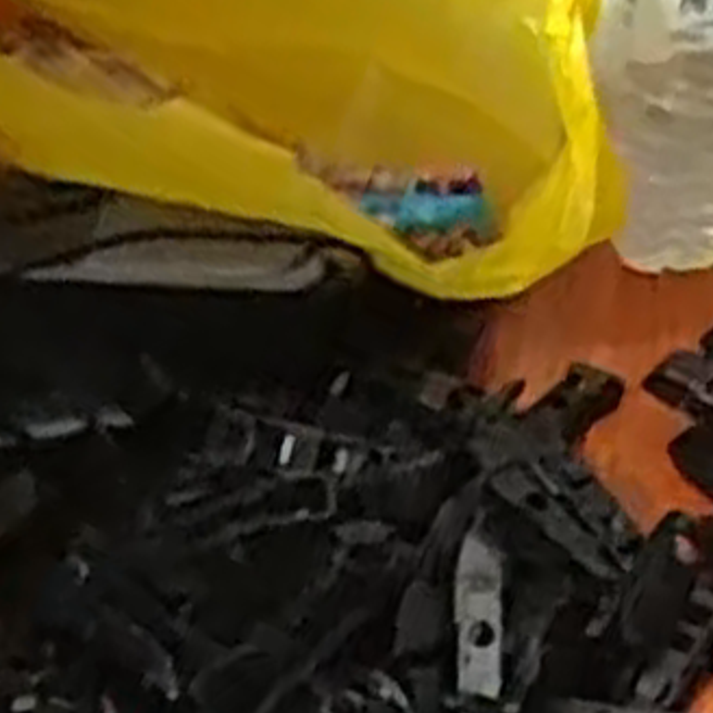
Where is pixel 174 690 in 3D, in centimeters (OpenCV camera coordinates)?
(-4.5, 8.3, 42.8)

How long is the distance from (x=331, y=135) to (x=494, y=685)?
308 mm

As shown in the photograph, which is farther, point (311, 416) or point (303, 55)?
point (303, 55)

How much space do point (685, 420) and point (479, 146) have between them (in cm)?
13.8

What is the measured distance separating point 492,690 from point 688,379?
17.2cm

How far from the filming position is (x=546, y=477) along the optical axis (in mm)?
533

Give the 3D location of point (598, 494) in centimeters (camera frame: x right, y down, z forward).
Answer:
(7.7, 4.4, 53.2)

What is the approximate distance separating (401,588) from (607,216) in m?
0.17

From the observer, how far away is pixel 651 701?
0.48m

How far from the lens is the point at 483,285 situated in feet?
1.88

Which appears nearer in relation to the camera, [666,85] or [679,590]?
[679,590]

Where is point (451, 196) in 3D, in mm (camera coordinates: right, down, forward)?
(35, -59, 619)

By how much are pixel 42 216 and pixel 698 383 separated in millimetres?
228

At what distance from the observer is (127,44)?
0.71m

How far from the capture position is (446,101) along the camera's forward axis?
2.108 ft

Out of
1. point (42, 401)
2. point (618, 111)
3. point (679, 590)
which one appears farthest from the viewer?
point (618, 111)

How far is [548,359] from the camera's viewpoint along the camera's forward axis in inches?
25.17

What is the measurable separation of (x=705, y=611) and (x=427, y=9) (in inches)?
10.01

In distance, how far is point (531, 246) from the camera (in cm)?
56.1

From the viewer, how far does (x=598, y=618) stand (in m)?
0.48

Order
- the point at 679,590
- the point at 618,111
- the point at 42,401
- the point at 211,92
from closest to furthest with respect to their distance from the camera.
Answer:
the point at 679,590, the point at 42,401, the point at 618,111, the point at 211,92

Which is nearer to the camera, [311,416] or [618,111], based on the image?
[311,416]

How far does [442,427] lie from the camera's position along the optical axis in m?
0.54
